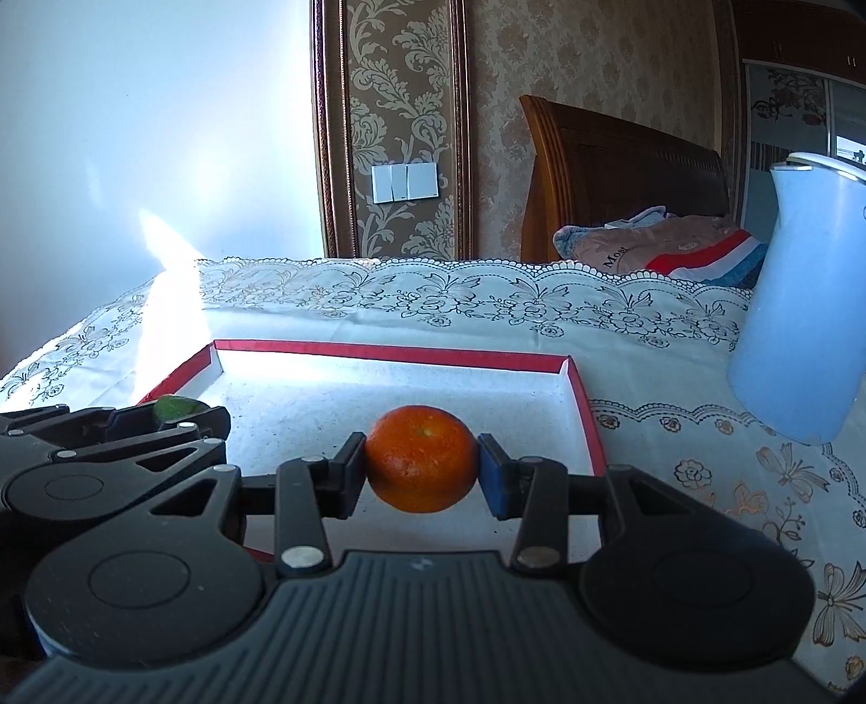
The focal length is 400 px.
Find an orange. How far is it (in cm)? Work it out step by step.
Location: (422, 455)
Edge pixels: (366, 459), (477, 459)
Size in the image = 477 - 366 = 111 px
True size ≈ 3.5 cm
Distance = focal length * true size / size in the image = 400 * 3.5 / 111 = 12.6 cm
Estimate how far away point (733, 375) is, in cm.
29.8
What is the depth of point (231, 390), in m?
0.324
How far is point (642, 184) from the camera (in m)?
1.313
